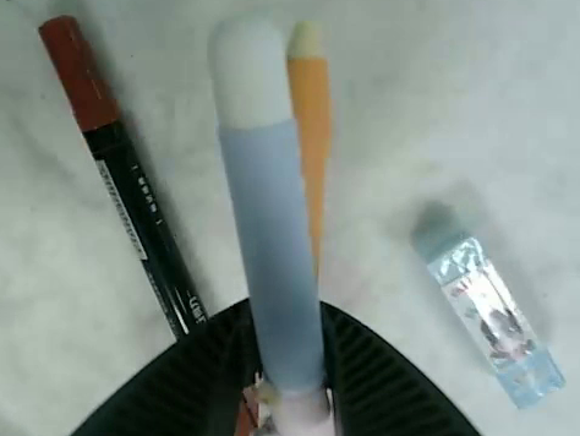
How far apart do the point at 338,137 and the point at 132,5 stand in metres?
0.061

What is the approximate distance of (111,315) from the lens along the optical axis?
165mm

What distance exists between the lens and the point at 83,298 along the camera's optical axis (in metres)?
0.162

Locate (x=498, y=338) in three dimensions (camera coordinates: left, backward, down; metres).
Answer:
(-0.065, -0.170, 0.038)

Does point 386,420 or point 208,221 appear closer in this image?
point 386,420

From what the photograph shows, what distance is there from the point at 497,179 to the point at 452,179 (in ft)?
0.043

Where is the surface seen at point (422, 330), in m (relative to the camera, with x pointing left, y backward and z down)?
(-0.042, -0.170, 0.035)

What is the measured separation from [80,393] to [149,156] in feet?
0.261

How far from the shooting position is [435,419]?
90 millimetres

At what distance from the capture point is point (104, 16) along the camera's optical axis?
0.140 m

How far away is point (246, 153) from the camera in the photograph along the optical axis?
99mm

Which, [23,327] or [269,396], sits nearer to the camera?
[269,396]

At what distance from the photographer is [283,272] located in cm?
10.7

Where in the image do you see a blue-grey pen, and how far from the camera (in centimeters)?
(268, 236), 10.4 centimeters

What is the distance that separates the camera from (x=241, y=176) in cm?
10.2

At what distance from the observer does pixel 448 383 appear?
7.00 inches

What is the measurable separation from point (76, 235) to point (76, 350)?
0.037 metres

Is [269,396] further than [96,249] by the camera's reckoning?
No
